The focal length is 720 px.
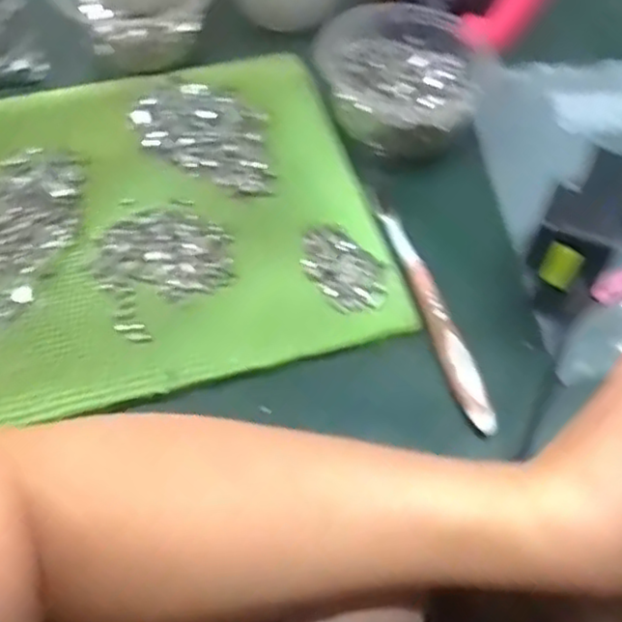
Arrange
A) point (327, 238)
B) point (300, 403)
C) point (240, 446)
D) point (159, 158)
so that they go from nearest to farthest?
point (240, 446) < point (300, 403) < point (327, 238) < point (159, 158)

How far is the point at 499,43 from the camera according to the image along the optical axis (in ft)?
1.657

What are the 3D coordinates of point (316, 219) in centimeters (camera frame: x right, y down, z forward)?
(0.3, -5.8, 45.7)

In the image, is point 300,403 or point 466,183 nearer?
point 300,403

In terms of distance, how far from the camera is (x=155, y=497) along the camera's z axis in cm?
26.3

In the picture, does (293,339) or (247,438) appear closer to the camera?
(247,438)

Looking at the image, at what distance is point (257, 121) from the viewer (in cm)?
50.5

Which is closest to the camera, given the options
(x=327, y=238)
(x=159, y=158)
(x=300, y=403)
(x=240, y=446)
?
(x=240, y=446)

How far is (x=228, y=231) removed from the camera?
0.447 metres

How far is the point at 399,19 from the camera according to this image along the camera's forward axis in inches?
20.00

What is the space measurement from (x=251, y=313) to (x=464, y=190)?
183 mm

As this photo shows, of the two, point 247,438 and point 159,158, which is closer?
point 247,438

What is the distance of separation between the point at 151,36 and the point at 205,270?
0.669 ft

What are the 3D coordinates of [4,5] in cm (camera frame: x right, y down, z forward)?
(-21.9, -21.8, 51.2)

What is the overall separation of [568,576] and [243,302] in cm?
22.8

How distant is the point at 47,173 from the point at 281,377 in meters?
0.211

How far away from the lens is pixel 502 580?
0.266 metres

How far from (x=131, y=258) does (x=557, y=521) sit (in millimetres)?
282

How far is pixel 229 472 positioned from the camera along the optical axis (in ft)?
0.900

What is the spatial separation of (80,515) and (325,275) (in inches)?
8.51

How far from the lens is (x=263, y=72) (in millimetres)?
538

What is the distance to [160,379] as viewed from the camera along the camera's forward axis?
387 millimetres

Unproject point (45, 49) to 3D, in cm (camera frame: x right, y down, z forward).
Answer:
(-19.8, -19.6, 53.6)
